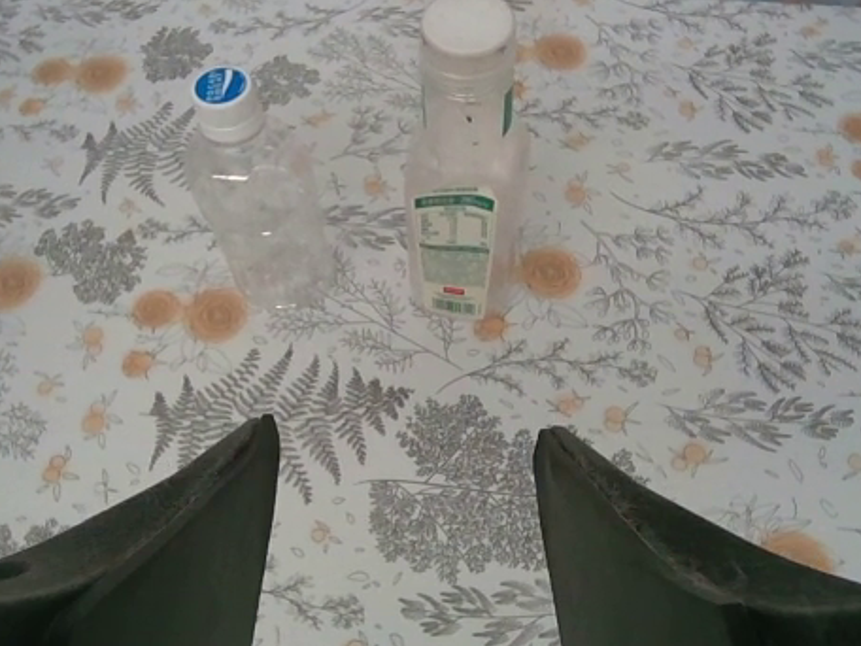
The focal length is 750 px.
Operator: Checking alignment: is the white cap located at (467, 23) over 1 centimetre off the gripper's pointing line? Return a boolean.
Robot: true
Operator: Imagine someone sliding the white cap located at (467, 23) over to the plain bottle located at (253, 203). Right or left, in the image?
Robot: left
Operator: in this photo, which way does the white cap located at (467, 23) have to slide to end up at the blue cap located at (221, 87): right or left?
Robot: left
